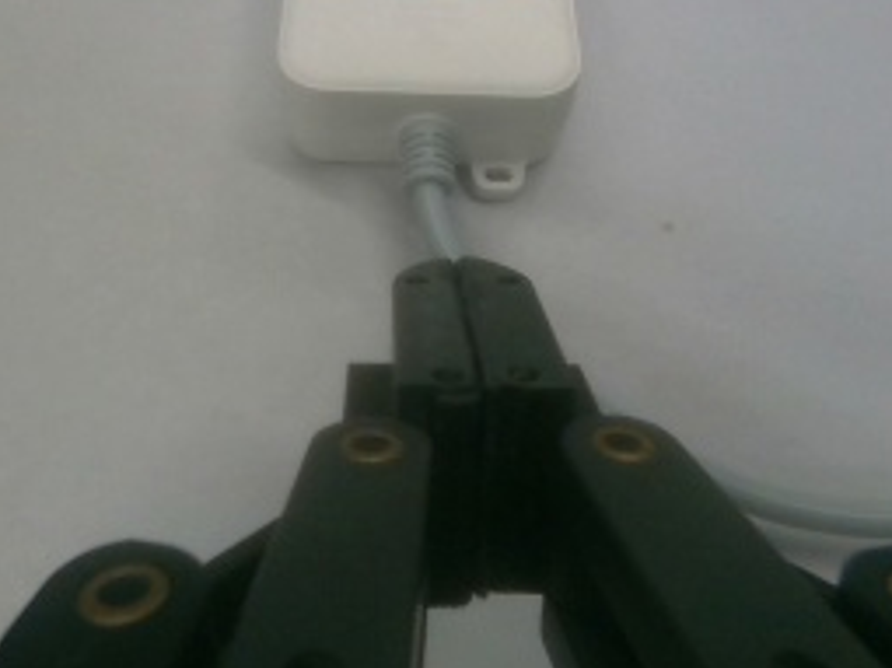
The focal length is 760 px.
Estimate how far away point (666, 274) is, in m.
0.181
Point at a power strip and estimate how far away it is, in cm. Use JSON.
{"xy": [428, 22], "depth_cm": 17.9}
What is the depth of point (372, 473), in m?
0.070
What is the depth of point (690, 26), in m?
0.220
